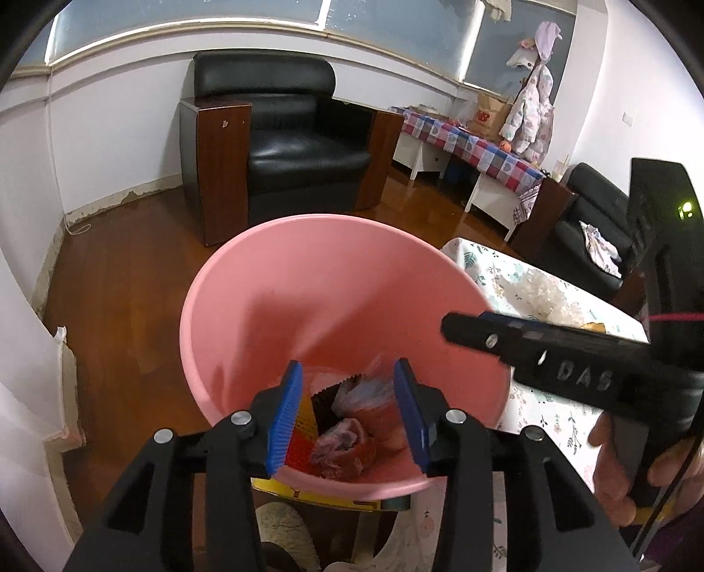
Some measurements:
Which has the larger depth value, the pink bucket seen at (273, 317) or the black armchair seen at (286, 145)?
The black armchair
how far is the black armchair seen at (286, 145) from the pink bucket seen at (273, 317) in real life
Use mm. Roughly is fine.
About 949 mm
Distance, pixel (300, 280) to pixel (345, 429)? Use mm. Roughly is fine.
About 153 mm
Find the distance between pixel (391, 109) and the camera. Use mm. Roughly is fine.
About 1780 mm
